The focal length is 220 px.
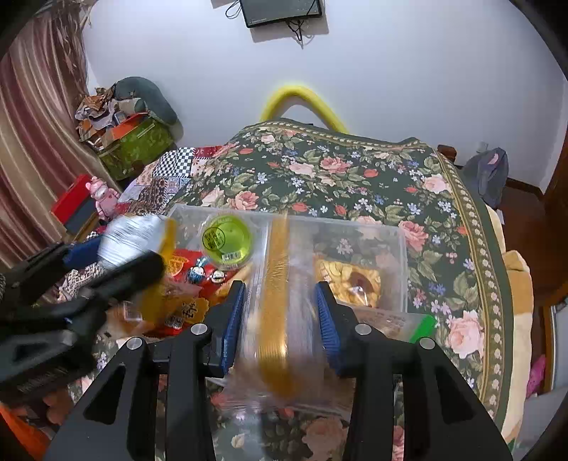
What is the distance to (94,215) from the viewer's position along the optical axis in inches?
31.44

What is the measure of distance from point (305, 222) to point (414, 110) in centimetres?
126.9

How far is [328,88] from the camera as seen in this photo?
1005mm

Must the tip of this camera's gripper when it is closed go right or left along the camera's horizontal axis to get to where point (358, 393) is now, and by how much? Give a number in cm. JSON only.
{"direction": "right", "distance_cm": 2.3}

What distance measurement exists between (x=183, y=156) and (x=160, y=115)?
31.30 inches

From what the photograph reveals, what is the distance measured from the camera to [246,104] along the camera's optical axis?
46.84 inches

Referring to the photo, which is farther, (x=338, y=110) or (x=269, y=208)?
(x=338, y=110)

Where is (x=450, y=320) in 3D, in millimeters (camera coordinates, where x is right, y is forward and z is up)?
(191, 173, -95)

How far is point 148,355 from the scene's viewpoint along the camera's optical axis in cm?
6.2

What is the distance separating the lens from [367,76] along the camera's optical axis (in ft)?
2.877

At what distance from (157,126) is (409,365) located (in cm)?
176.0

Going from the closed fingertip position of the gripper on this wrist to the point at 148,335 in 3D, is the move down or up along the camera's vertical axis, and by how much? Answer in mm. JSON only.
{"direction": "down", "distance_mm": 50}

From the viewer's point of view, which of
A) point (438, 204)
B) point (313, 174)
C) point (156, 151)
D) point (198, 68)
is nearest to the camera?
point (438, 204)

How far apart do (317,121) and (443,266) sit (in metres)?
1.205

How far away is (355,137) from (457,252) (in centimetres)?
39.5

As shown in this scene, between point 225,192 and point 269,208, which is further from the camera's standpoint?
point 225,192

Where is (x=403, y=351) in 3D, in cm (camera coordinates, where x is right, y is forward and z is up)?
(4.6, 6.2, -4.3)

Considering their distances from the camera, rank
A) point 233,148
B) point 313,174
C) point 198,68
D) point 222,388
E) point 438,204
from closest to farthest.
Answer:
point 222,388 < point 438,204 < point 313,174 < point 233,148 < point 198,68

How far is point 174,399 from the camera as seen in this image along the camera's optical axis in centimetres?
4.4

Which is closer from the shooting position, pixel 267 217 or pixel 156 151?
pixel 267 217

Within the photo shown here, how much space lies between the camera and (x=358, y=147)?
463 mm

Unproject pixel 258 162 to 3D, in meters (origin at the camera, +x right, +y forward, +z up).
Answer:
(-0.037, 0.408, 0.141)

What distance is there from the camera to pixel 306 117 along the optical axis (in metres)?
1.180

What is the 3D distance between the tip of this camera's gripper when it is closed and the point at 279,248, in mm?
30

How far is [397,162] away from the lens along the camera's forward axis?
38.3 centimetres

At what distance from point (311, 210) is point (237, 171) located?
166 mm

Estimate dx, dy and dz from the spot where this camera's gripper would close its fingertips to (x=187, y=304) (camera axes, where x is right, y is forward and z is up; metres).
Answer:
(-0.081, 0.046, -0.024)
